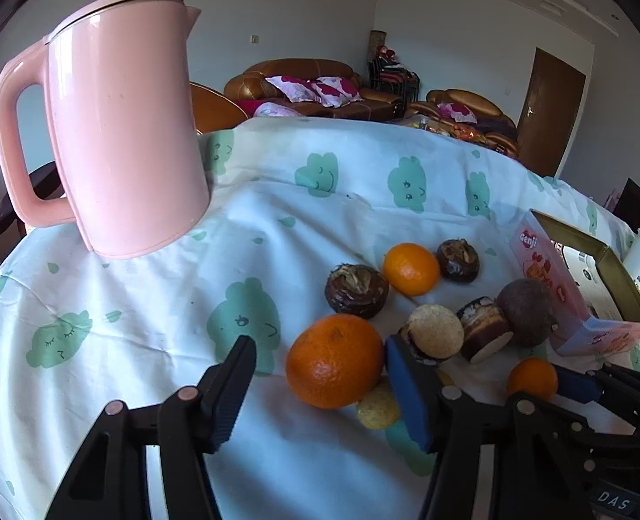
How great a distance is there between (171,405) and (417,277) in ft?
0.498

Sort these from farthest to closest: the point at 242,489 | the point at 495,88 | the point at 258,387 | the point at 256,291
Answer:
the point at 495,88
the point at 256,291
the point at 258,387
the point at 242,489

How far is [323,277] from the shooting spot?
179mm

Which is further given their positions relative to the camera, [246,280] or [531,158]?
[531,158]

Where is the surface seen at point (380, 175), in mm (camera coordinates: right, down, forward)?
(64, -90, 268)

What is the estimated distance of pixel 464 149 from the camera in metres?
0.270

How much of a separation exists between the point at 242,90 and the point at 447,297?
2.452 m

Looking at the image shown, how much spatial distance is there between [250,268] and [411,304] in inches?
4.40

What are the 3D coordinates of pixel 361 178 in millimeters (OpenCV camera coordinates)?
(43, -85, 268)

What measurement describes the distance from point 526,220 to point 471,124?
11.308ft

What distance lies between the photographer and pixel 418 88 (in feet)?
11.212

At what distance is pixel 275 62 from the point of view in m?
2.107

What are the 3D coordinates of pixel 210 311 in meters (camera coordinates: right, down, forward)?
(-0.067, 0.031, 0.151)

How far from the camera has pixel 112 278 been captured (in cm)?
16.7

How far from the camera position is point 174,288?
16.3 centimetres

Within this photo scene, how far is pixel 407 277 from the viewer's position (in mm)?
166

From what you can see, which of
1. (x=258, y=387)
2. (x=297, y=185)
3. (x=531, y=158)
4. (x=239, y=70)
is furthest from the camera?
(x=531, y=158)

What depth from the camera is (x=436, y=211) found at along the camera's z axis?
0.851ft

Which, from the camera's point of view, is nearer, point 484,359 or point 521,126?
point 484,359

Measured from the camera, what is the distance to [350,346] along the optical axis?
0.104 metres

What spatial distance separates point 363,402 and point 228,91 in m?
2.627

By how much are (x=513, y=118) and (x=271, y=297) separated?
15.036ft

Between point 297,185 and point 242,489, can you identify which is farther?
point 297,185
